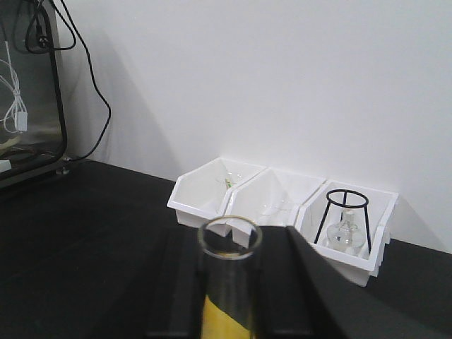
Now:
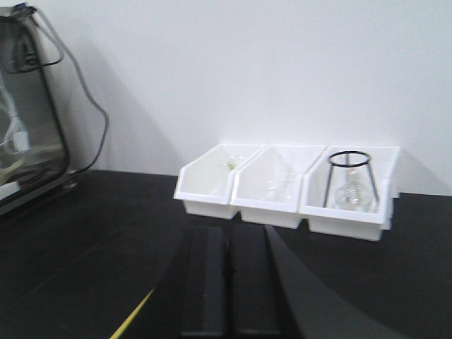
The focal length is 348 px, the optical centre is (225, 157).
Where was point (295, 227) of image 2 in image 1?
hidden
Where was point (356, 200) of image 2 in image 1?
[347, 240]
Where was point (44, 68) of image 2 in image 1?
[55, 52]
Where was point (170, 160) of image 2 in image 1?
[168, 164]
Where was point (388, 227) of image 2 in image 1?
[376, 274]
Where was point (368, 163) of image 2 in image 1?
[365, 206]
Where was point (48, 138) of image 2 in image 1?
[47, 118]
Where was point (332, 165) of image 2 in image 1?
[329, 202]
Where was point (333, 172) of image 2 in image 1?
[329, 209]
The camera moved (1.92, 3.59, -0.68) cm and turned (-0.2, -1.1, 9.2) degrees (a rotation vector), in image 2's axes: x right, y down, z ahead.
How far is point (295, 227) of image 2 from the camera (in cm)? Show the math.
Match in image 1: hidden, so can't triangulate
Depth by eye ≈ 71.4 cm
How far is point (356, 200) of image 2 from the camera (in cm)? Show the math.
Match in image 1: (347, 240)
Lens distortion: small
Without the rotation = (347, 240) rotated by (0.2, 1.1, -9.2) degrees = (366, 218)
Shift in y = 218 - 200 = 18 px
Pixels from centre = 218 - 157 = 61 px
Depth = (focal length · move down - pixels from centre · move ahead) / shift = (348 · 3.59 - 61 · (-0.68)) / 18 = (1249.32 - (-41.48)) / 18 = 1290.8 / 18 = 71.7 cm
